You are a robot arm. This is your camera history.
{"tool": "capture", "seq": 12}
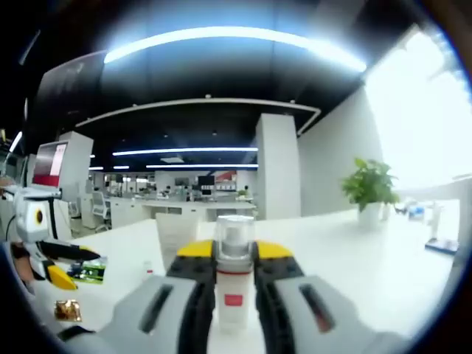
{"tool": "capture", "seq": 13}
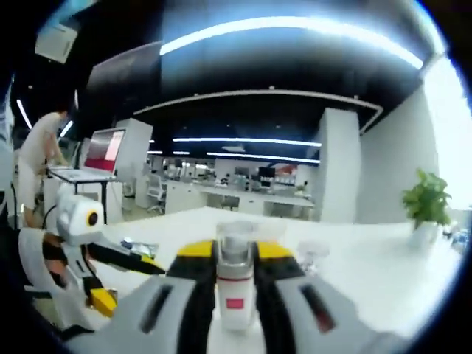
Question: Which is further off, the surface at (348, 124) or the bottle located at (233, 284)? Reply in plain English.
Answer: In this photo, of the surface at (348, 124) and the bottle located at (233, 284), the more distant one is the surface at (348, 124).

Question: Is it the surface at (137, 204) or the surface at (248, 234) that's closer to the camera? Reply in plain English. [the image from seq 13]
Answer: The surface at (137, 204) and the surface at (248, 234) differ in depth, and the closer of them is the surface at (248, 234).

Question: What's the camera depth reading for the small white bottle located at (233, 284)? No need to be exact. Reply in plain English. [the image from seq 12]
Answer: The camera depth at the small white bottle located at (233, 284) is 9cm.

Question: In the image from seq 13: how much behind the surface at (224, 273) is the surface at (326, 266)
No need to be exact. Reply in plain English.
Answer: How much farther the surface at (326, 266) is than the surface at (224, 273) from the camera: 25cm.

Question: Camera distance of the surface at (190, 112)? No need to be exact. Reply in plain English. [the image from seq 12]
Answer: The surface at (190, 112) has a depth from the camera of 315cm.

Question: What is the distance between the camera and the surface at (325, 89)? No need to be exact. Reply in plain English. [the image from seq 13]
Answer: The photo places the surface at (325, 89) at a depth of 218cm.

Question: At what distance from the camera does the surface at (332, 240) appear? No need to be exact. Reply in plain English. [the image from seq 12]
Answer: From where the picture was taken, the surface at (332, 240) is about 51cm away.

